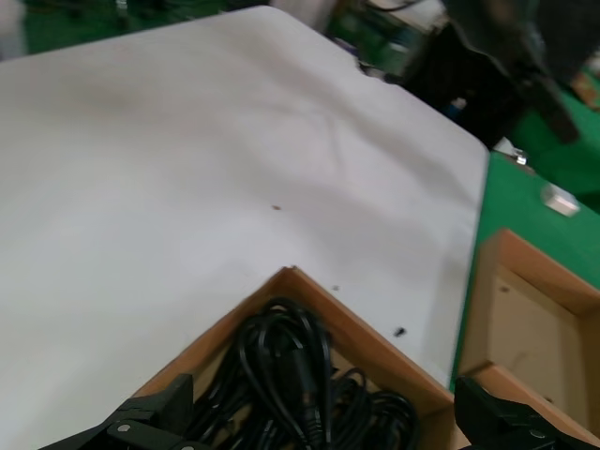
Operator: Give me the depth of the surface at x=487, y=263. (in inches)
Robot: Approx. 18.8 in.
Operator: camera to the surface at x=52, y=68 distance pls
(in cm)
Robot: Approx. 42.3 cm.
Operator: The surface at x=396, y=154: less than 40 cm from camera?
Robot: No.
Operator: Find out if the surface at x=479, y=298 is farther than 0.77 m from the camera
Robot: No.
